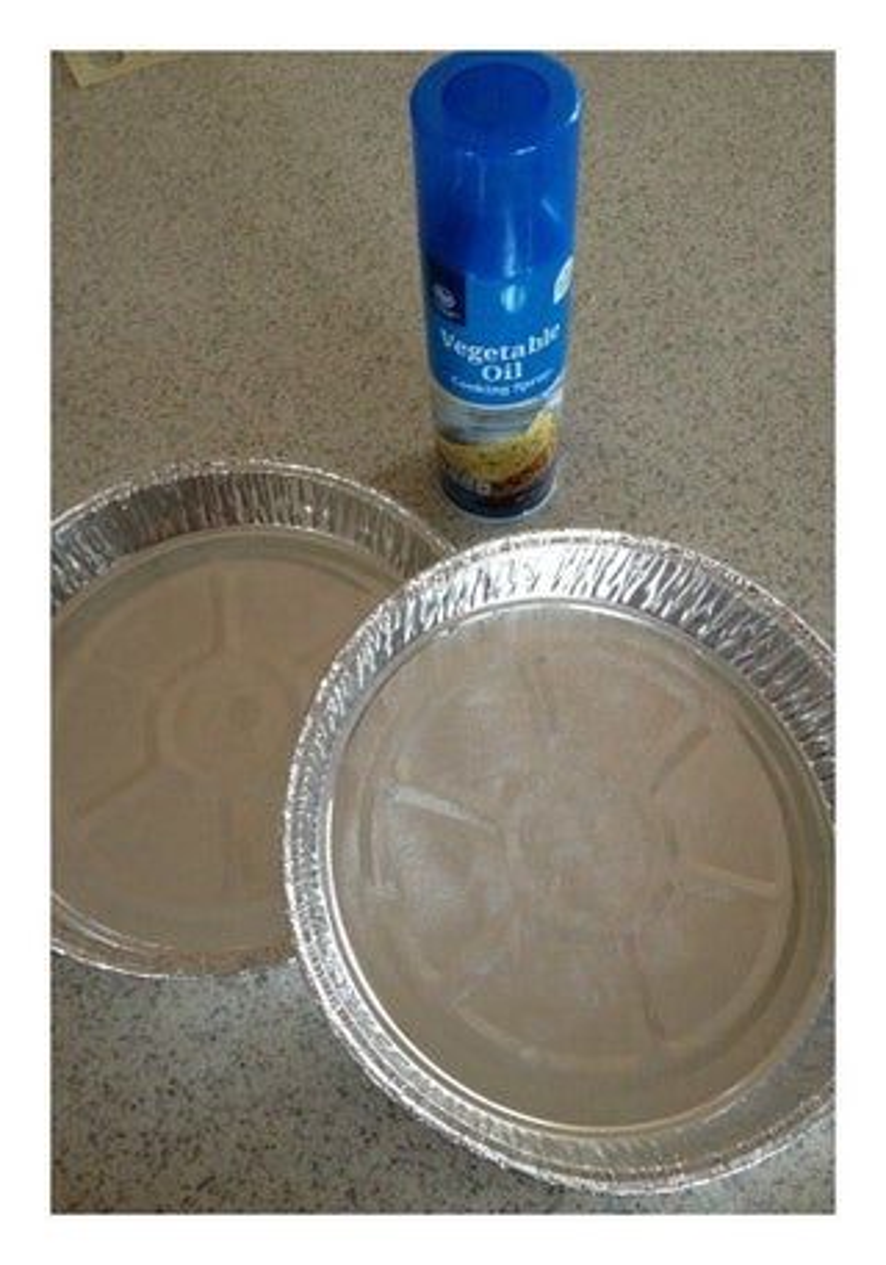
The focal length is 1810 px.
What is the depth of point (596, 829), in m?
0.658
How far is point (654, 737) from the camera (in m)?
0.678
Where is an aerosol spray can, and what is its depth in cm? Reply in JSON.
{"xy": [499, 269], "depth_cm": 61.6}
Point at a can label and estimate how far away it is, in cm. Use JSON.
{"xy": [496, 383], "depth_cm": 65.7}
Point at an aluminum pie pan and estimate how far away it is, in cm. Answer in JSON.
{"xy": [358, 859], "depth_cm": 65.1}
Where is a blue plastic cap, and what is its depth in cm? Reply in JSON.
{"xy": [496, 159], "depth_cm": 58.5}
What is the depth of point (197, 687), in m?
0.707
